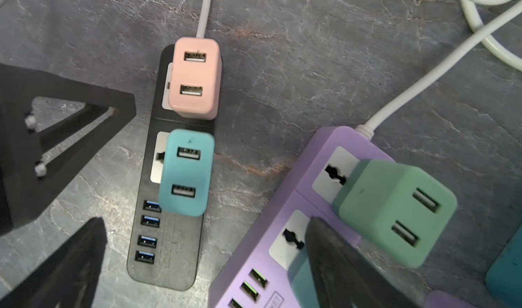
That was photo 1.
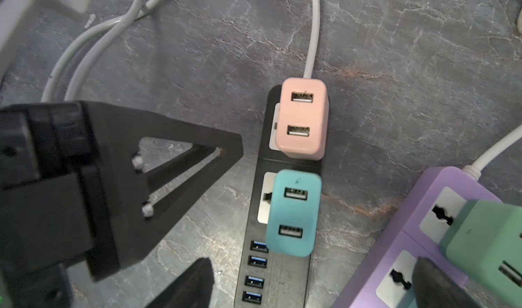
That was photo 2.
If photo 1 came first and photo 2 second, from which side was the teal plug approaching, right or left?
Left
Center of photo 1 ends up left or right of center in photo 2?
Right
